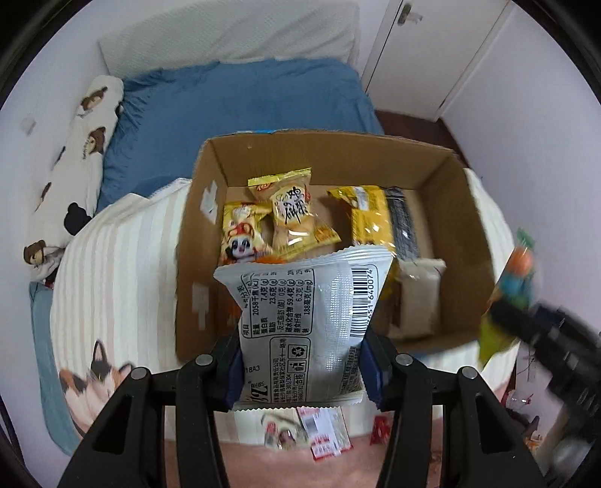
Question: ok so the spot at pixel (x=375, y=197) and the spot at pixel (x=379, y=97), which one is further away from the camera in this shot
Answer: the spot at pixel (x=379, y=97)

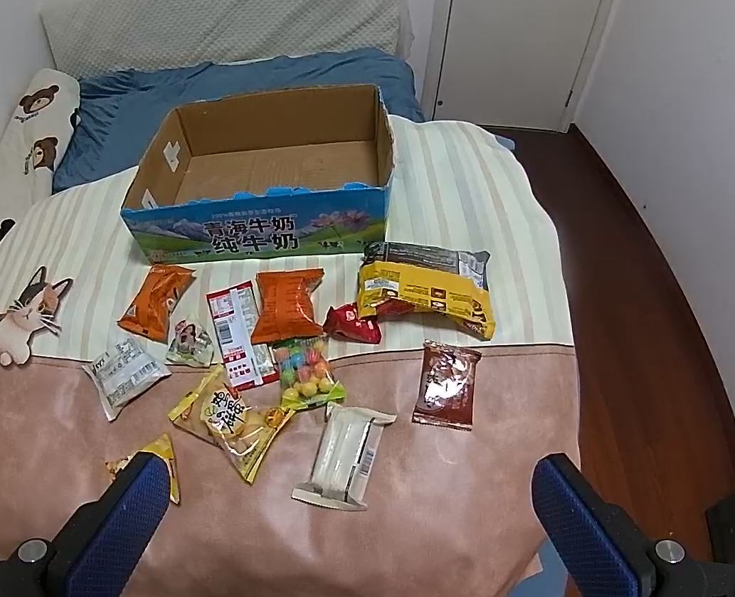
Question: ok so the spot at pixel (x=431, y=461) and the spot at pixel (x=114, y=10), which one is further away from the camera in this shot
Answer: the spot at pixel (x=114, y=10)

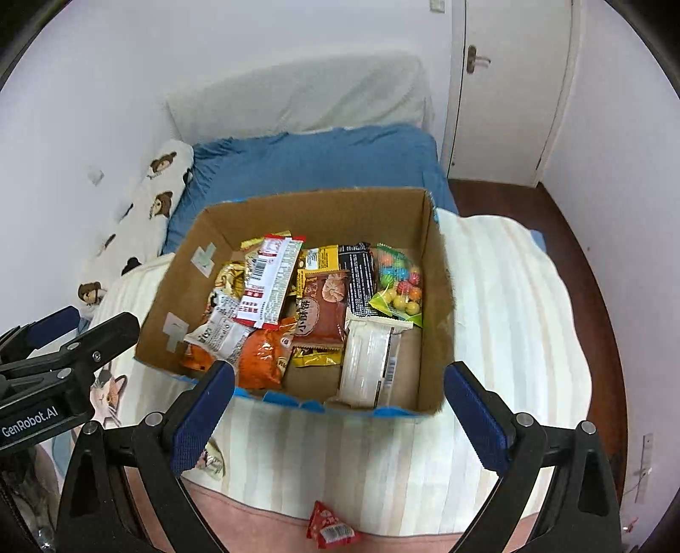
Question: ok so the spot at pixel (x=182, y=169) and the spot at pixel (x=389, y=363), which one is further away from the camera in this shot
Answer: the spot at pixel (x=182, y=169)

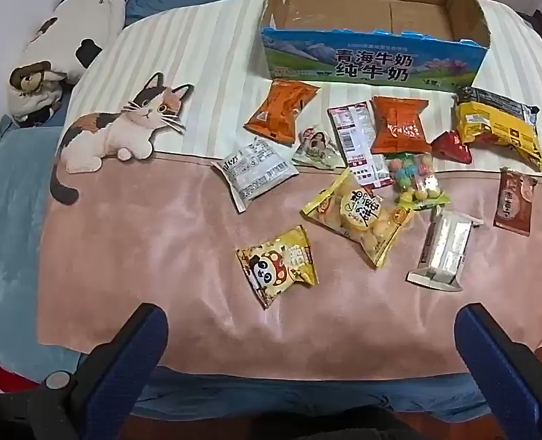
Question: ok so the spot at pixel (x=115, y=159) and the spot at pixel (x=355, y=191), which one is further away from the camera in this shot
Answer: the spot at pixel (x=115, y=159)

